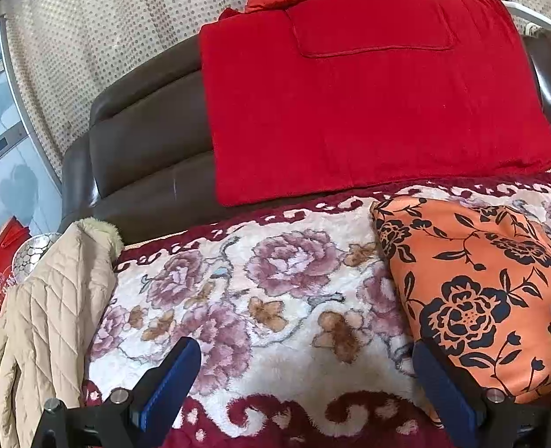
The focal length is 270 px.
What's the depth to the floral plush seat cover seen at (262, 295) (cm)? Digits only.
34.3
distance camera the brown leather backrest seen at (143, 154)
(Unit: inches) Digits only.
26.2
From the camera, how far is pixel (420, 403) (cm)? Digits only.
17.5
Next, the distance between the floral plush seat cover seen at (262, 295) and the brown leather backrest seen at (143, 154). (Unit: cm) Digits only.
55.5
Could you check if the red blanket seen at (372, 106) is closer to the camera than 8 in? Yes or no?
No
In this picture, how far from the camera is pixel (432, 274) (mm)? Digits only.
211
